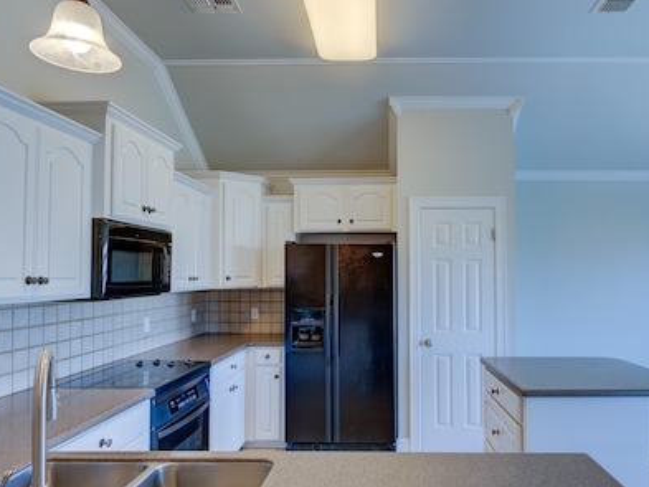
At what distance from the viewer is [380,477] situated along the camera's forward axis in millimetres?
1254

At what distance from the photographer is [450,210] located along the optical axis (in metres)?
3.77

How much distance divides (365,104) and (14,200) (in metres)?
2.75

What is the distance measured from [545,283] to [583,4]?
8.48 ft

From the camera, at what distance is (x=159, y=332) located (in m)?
3.80

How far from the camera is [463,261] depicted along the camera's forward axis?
3730 millimetres

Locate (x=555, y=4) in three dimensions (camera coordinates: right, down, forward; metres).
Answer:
(1.45, -1.49, 2.78)

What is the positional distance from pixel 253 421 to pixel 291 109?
267cm

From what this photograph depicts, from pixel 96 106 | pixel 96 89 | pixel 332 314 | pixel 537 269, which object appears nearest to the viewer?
pixel 96 106

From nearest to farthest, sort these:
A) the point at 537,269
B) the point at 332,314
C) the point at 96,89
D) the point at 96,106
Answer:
the point at 96,106
the point at 96,89
the point at 332,314
the point at 537,269

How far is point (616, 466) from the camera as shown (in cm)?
199

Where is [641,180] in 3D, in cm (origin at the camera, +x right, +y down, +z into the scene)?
(319, -63, 431)

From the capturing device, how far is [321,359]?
3691 millimetres

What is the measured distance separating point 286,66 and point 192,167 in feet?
4.70

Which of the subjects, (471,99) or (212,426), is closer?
(212,426)

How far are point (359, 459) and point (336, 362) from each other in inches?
90.2

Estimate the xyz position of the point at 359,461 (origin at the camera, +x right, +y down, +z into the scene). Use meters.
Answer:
(0.11, 0.66, 1.38)

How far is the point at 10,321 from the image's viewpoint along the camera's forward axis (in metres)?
2.37

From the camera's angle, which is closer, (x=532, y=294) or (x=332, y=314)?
(x=332, y=314)

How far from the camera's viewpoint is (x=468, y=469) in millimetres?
1295

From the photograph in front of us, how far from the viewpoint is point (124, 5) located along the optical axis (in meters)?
3.11

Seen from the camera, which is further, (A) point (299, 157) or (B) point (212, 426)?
(A) point (299, 157)

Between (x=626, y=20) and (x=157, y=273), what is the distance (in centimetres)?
343
